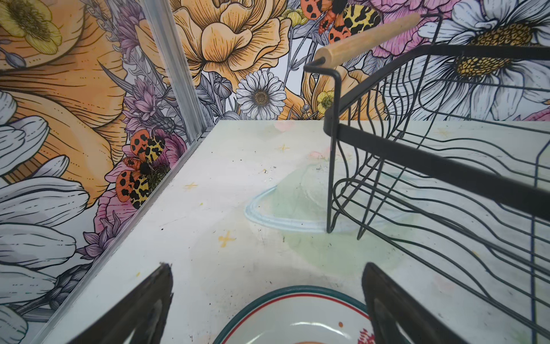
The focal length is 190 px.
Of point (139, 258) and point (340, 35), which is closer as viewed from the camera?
point (139, 258)

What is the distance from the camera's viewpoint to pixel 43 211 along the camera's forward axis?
249mm

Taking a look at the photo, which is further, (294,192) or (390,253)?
(294,192)

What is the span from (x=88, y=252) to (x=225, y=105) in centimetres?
39.2

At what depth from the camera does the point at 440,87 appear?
405 millimetres

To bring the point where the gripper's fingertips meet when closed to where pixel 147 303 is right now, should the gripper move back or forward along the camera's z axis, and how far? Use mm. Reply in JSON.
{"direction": "back", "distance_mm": 20}

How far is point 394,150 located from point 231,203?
0.243 meters

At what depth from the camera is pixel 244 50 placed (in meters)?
0.433

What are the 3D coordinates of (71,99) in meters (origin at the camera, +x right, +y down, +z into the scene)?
(-0.278, -0.087, 0.273)

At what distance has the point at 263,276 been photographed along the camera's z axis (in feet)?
0.738

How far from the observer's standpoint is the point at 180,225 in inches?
11.45

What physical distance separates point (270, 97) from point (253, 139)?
11.3cm

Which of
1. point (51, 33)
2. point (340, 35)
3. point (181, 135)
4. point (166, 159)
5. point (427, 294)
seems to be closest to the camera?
point (427, 294)

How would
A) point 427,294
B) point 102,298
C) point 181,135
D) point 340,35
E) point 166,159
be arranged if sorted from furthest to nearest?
point 181,135
point 166,159
point 340,35
point 102,298
point 427,294

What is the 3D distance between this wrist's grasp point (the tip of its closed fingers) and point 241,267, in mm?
158

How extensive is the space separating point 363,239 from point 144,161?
1.368ft

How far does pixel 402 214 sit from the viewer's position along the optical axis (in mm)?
266

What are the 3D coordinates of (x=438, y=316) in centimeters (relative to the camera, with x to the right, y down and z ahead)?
(16.1, 13.3, 18.2)

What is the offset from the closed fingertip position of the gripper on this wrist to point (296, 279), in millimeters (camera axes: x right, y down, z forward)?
(33, 70, 125)

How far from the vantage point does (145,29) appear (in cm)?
39.0

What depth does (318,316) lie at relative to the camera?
163 millimetres

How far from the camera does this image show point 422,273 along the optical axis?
0.210 metres

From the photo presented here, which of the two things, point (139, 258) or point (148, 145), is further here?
point (148, 145)

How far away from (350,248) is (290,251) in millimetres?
75

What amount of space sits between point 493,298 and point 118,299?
391 mm

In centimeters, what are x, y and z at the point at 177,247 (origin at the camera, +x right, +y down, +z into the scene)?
(-12.4, 10.5, 26.5)

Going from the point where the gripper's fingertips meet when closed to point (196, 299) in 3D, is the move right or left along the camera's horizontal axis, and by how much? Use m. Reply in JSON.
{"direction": "left", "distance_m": 0.078}
